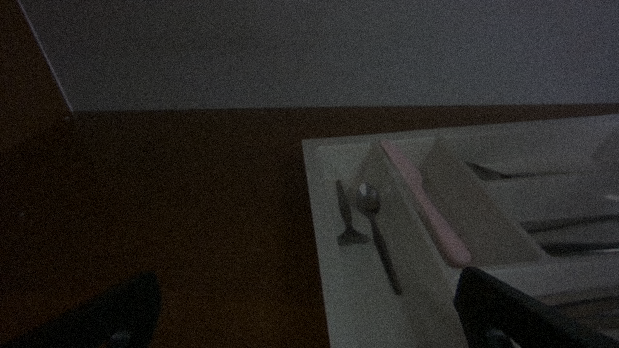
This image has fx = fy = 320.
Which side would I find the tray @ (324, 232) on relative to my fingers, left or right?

right

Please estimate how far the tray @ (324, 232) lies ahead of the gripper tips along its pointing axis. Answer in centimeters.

15.9 cm

